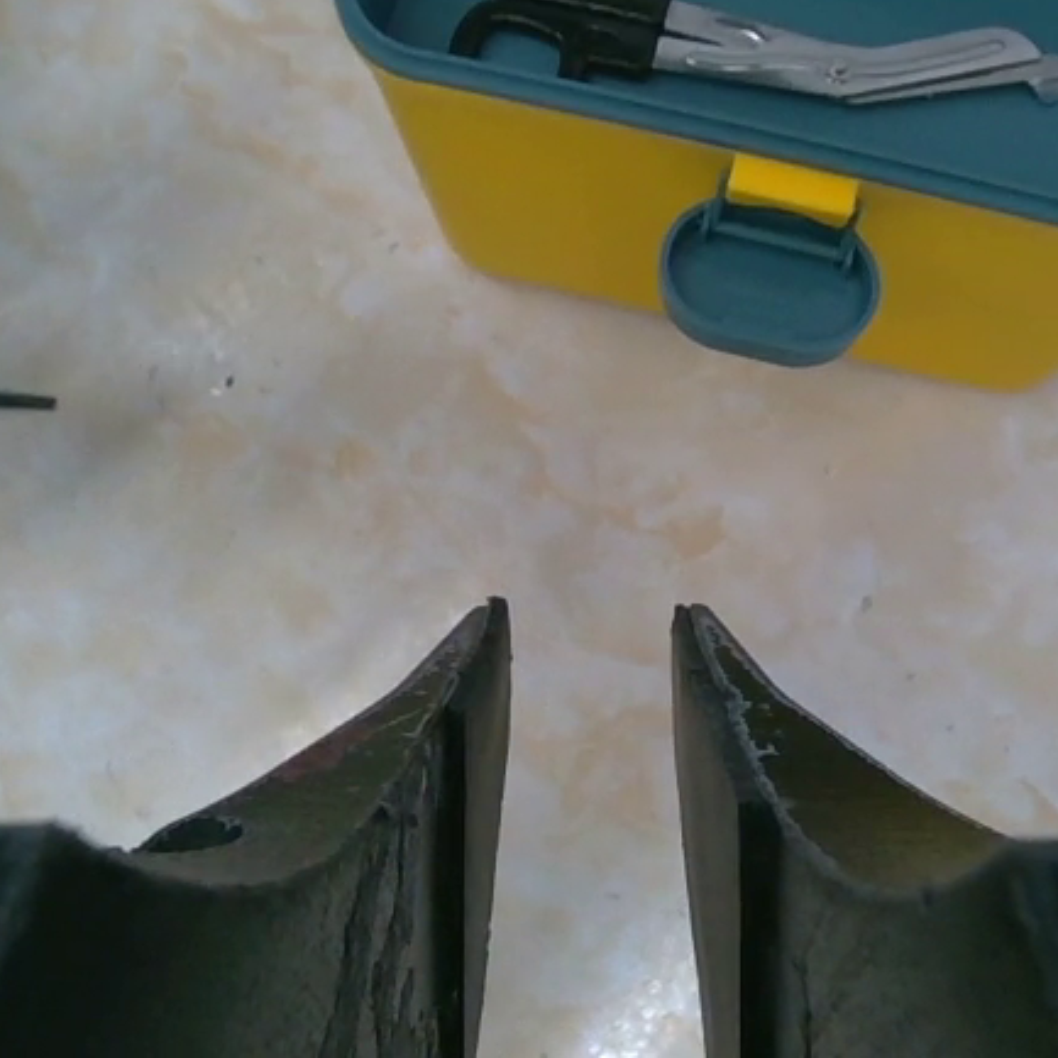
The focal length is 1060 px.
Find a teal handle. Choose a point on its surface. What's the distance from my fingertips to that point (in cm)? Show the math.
Where the fingertips would meet: pixel (590, 624), depth ≈ 14.9 cm
Teal handle: pixel (773, 287), depth ≈ 23.7 cm
Forward = object depth - fingertip depth = 23.7 - 14.9 = 8.8 cm
Right of the fingertips ≈ 3.8 cm
Down from the fingertips ≈ -6.3 cm
Straight-line distance = √(forward² + right² + down²) = √(8.8² + 3.8² + (-6.3)²) = 11.5 cm
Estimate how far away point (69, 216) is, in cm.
35.5
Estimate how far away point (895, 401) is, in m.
0.34
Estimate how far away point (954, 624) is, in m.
0.33
